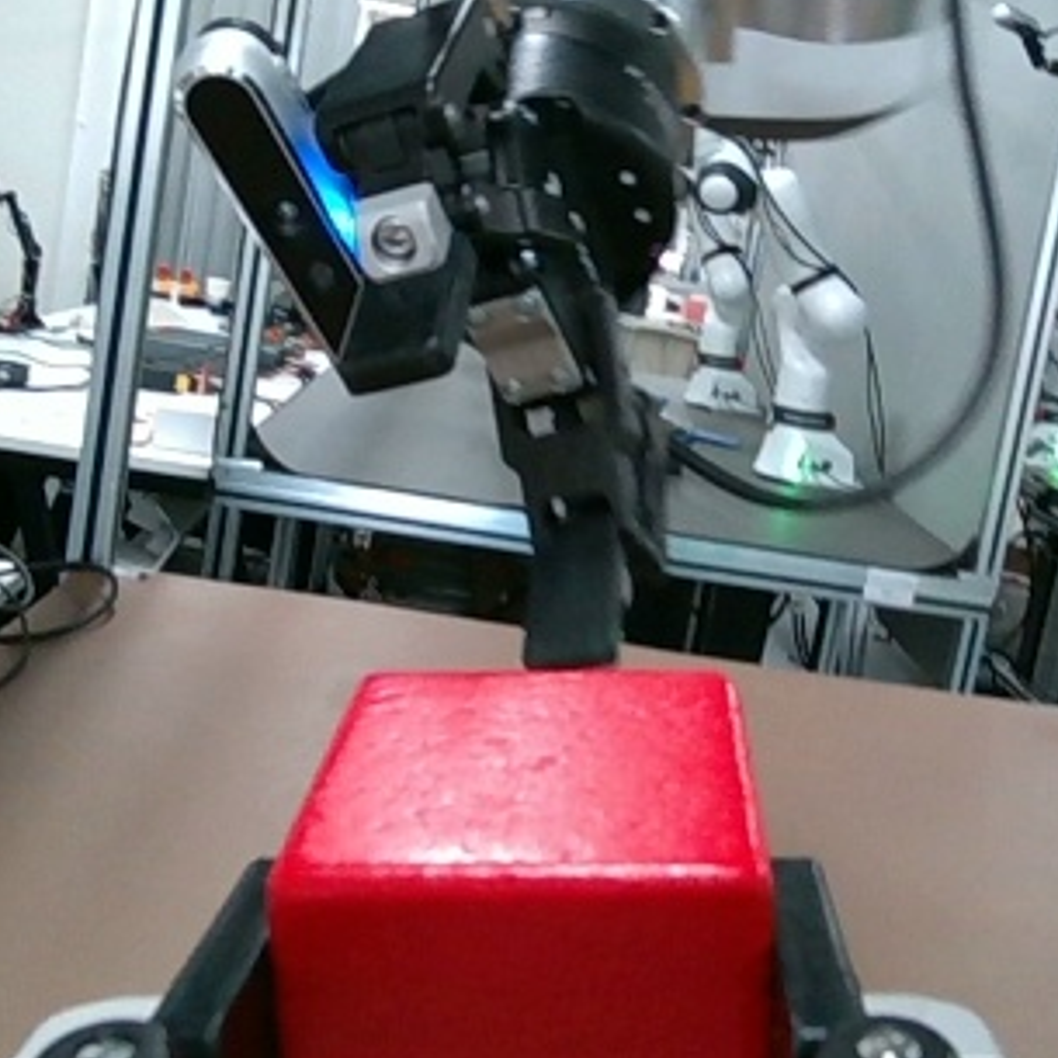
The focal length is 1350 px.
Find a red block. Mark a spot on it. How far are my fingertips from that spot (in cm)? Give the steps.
Where the fingertips would meet: at (529, 929), depth ≈ 16.4 cm
Red block: at (522, 875), depth ≈ 13.1 cm
Forward = object depth − fingertip depth = 13.1 − 16.4 = -3.3 cm
Right of the fingertips ≈ 0.1 cm
Down from the fingertips ≈ -1.8 cm
Straight-line distance = √(forward² + right² + down²) = √((-3.3)² + 0.1² + (-1.8)²) = 3.8 cm
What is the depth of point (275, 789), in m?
0.96
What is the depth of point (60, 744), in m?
0.97
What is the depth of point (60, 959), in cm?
70.9
